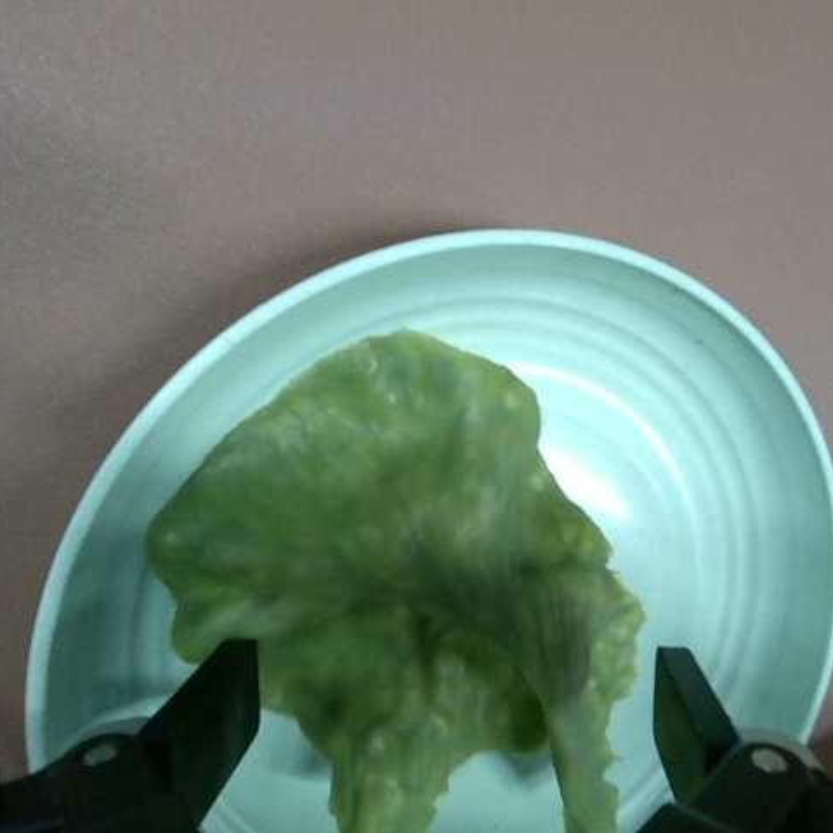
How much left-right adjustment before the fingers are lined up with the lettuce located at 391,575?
It comes to 0.014 m left.
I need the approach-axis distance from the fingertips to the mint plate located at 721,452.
Close to 0.031 m.
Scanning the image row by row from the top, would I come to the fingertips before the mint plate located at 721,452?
No.
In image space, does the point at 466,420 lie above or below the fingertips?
In the picture, the point at 466,420 is above the fingertips.
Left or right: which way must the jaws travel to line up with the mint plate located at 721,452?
Right, I think.
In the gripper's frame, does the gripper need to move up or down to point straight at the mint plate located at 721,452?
Shift up.
